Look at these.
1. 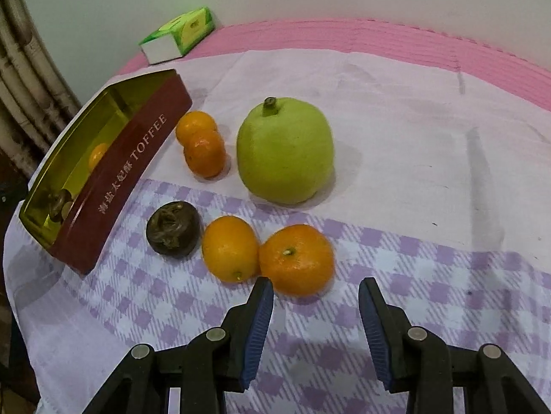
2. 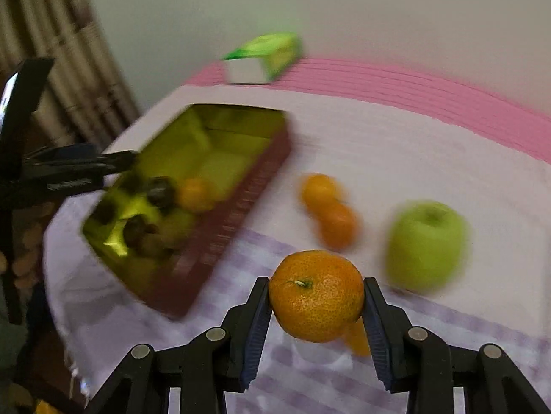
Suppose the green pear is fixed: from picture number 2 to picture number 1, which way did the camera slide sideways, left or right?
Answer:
right
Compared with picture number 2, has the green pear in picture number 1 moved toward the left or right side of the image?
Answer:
left
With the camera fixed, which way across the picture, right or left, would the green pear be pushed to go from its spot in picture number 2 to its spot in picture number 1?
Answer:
left
